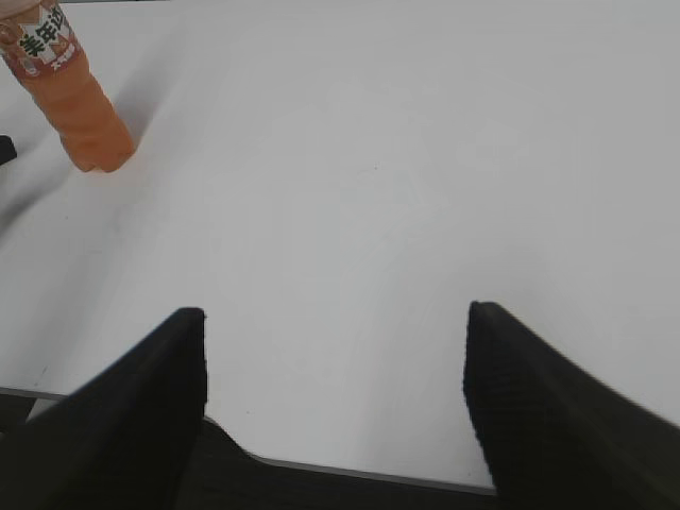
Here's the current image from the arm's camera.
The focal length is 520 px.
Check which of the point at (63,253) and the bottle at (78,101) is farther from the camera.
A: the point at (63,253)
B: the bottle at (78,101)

A

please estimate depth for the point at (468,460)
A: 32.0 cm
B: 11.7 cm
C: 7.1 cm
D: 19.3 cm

A

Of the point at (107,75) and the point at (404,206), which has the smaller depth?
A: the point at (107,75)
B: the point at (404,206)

B

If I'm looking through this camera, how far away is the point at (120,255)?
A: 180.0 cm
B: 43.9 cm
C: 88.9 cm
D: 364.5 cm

B

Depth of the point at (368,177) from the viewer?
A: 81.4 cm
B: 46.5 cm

B

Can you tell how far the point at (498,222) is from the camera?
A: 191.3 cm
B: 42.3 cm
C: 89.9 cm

B

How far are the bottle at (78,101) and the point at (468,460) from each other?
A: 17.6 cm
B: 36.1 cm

B

